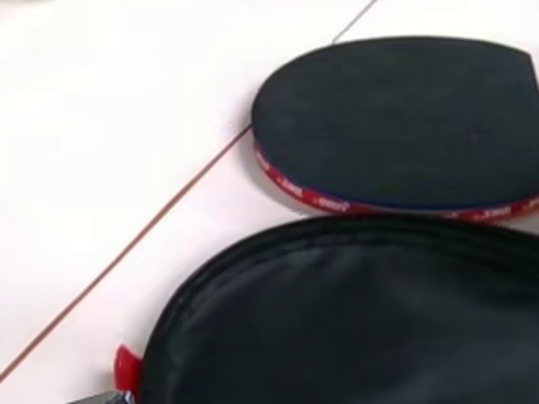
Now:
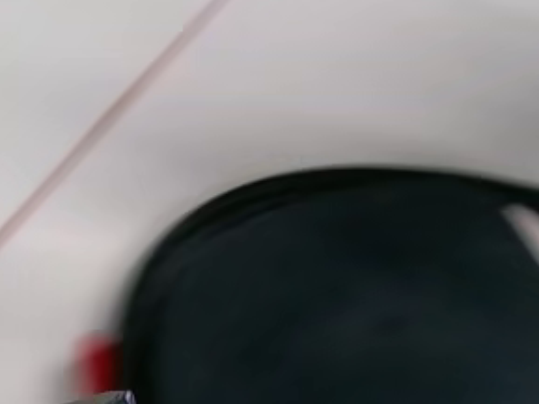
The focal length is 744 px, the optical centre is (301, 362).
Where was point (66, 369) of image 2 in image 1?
out of view
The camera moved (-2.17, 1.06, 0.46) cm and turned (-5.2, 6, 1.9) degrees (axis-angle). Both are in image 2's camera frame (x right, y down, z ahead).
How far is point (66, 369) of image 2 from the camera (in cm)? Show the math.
In image 1: out of view, so can't triangulate
Depth ≈ 24.3 cm
